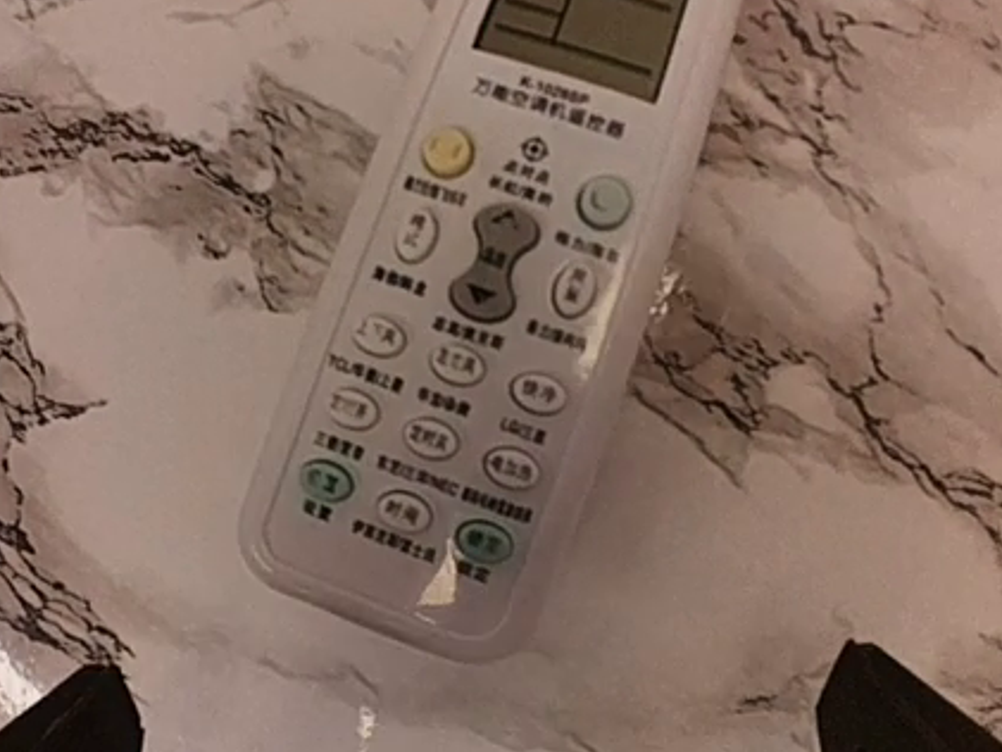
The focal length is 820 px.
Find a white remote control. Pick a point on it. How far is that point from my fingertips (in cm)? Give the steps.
Where the fingertips would meet: pixel (482, 711), depth ≈ 9.4 cm
White remote control: pixel (453, 391), depth ≈ 12.0 cm
Ahead = object depth - fingertip depth = 12.0 - 9.4 = 2.6 cm
Right of the fingertips ≈ -0.4 cm
Down from the fingertips ≈ -3.8 cm
Total distance = √(ahead² + right² + down²) = √(2.6² + (-0.4)² + (-3.8)²) = 4.6 cm
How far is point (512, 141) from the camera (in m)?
0.12
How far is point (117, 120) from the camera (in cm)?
15.6
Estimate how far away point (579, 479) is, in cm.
11.8
